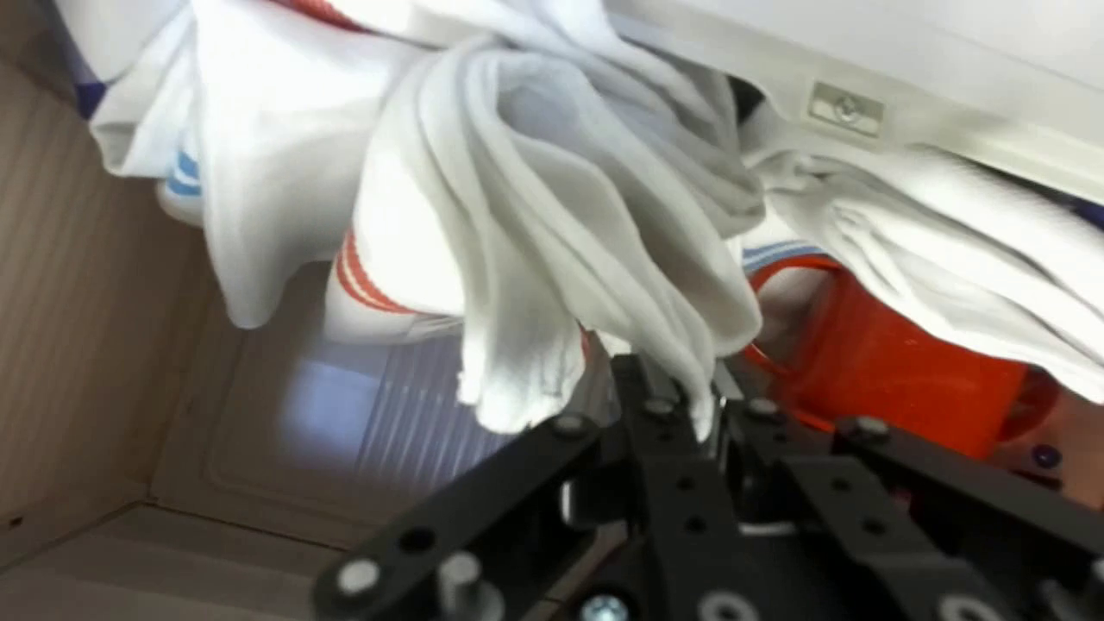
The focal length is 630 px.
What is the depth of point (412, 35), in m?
0.147
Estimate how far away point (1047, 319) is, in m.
0.180
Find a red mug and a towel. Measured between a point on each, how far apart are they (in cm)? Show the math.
Red mug: pixel (868, 367), depth: about 24.6 cm
Towel: pixel (975, 257), depth: about 17.6 cm
Difference in the image plane: about 3.7 cm
Depth difference = 24.6 - 17.6 = 7.0 cm
Straight-line distance = sqrt(difference in the image plane^2 + depth difference^2) = sqrt(3.7^2 + 7.0^2) = 7.9 cm
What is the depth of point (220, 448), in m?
0.379
